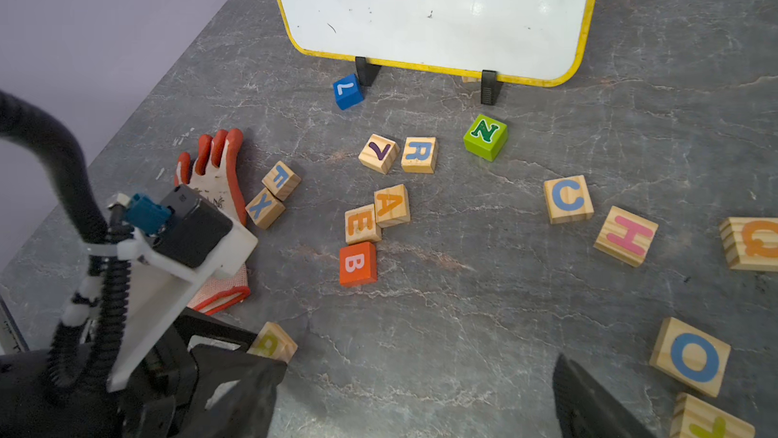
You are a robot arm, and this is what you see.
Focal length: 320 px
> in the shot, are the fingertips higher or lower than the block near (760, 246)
lower
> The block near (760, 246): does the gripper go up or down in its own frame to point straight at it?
down
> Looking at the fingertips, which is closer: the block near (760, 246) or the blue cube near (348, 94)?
block
